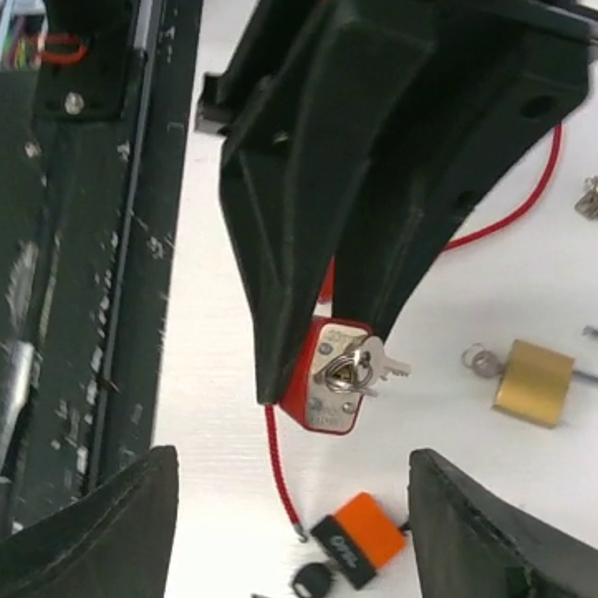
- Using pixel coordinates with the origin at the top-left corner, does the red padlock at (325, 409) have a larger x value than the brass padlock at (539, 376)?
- No
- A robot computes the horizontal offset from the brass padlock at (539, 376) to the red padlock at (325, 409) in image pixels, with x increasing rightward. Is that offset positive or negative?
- Negative
